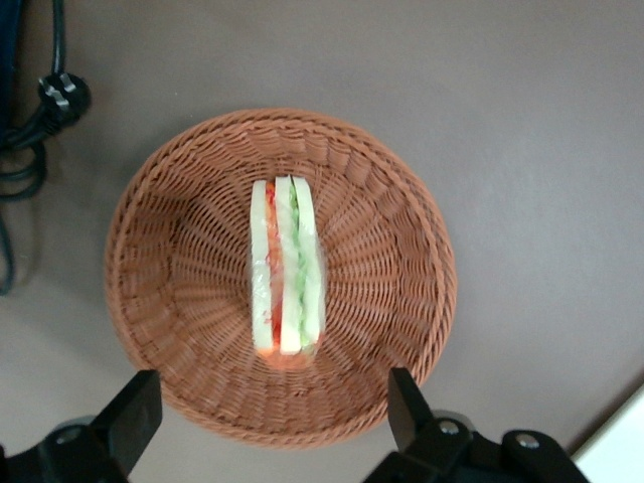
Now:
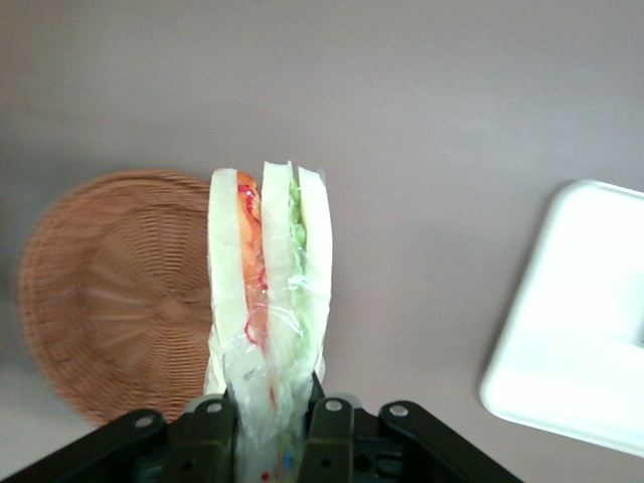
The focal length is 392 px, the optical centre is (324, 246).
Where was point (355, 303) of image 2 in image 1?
[470, 338]
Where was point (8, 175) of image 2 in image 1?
[143, 64]
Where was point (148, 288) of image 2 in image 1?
hidden
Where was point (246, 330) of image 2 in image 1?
moved
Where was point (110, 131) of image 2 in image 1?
[284, 59]
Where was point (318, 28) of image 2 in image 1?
[562, 39]
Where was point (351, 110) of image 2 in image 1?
[557, 138]
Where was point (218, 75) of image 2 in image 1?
[433, 47]
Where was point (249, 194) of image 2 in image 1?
moved
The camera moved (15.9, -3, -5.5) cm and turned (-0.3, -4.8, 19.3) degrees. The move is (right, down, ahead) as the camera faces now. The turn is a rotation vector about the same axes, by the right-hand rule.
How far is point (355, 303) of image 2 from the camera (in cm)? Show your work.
In image 1: (470, 338)
Lens distortion: small
Corrected for the turn = (470, 338) rotated by (0.3, 4.8, -19.3) degrees = (531, 278)
Parallax in x = 531 - 355 = 176 px
Pixels from centre = 531 - 324 = 207 px
Depth = (focal length * move right - pixels from centre * move ahead) / parallax = (392 * 15.9 - 207 * (-5.5)) / 176 = (6232.8 - (-1138.5)) / 176 = 7371.3 / 176 = 41.9 cm
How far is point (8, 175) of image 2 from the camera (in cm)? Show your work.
In image 1: (143, 64)
Lens distortion: small
Corrected for the turn = (143, 64) rotated by (0.3, 4.8, -19.3) degrees = (133, 131)
Parallax in x = 133 - 8 = 125 px
Pixels from centre = 133 - 324 = -191 px
Depth = (focal length * move right - pixels from centre * move ahead) / parallax = (392 * 15.9 - (-191) * (-5.5)) / 125 = (6232.8 - 1050.5) / 125 = 5182.3 / 125 = 41.5 cm
